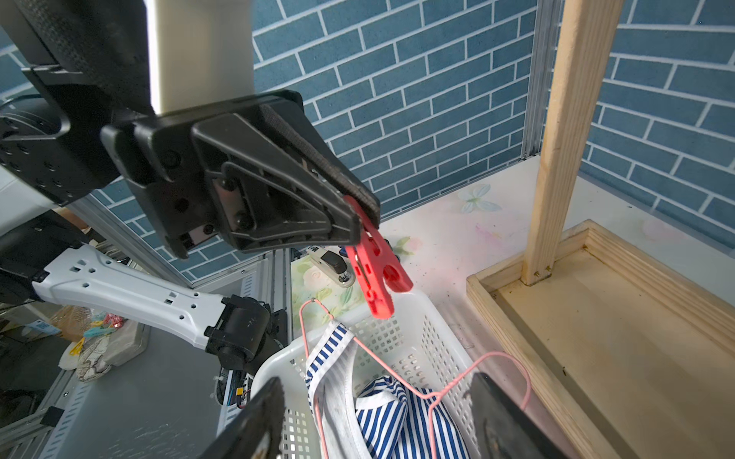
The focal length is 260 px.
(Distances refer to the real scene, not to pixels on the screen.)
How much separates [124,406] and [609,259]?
908 mm

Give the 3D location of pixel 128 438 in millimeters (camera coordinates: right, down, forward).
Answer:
(-423, 325, 449)

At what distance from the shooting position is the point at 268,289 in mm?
608

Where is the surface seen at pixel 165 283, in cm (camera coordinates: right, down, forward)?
(-27.4, 5.6, 34.2)

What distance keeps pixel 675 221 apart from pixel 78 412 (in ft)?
3.936

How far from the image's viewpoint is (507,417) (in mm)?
71

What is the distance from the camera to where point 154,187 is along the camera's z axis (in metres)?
0.097

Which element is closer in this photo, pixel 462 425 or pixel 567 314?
pixel 462 425

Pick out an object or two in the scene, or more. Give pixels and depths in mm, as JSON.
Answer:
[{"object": "red clothespin", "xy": [374, 266], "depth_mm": 107}]

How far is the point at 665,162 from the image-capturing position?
0.465 m

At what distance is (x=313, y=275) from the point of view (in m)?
0.607

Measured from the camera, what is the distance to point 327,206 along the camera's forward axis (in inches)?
3.89

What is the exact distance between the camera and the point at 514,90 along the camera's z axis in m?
0.640

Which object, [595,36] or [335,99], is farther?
[335,99]

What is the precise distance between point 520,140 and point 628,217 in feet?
1.085

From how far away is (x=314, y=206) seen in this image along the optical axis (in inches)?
4.01

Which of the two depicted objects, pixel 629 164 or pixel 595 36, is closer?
pixel 595 36

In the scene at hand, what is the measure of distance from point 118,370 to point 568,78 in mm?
898
